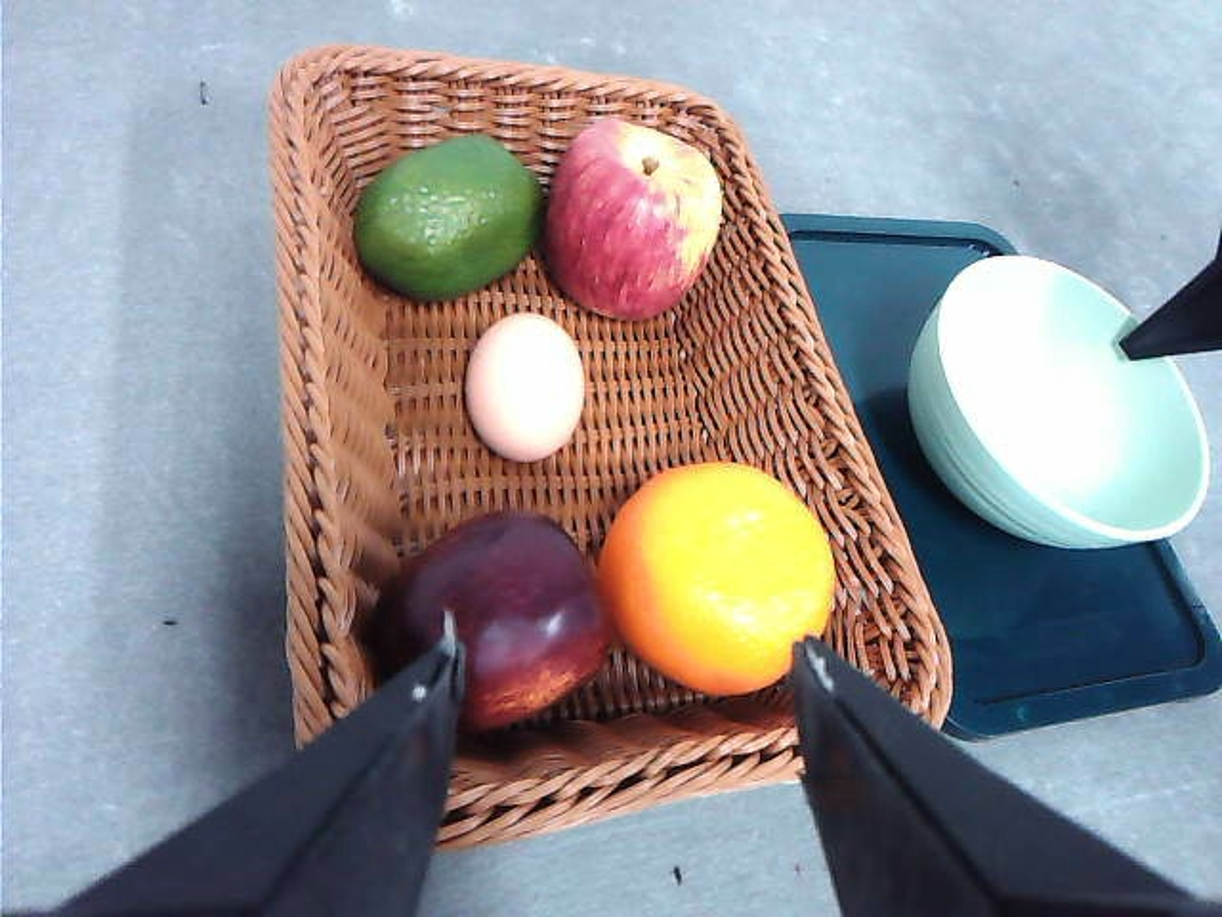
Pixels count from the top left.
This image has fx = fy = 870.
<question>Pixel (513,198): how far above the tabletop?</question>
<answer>It's 60 millimetres up.</answer>
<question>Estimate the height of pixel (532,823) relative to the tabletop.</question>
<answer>Its height is 67 millimetres.</answer>
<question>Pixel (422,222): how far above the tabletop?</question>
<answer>It's 60 millimetres up.</answer>
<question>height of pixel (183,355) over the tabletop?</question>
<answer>It's 0 millimetres up.</answer>
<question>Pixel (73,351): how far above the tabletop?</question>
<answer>It's 0 millimetres up.</answer>
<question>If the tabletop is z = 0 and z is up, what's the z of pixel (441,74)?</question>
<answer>Its height is 63 millimetres.</answer>
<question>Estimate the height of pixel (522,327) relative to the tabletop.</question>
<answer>Its height is 51 millimetres.</answer>
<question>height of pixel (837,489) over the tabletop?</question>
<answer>It's 55 millimetres up.</answer>
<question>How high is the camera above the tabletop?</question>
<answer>It's 300 millimetres up.</answer>
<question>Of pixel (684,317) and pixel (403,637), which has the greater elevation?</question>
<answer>Pixel (403,637) is higher.</answer>
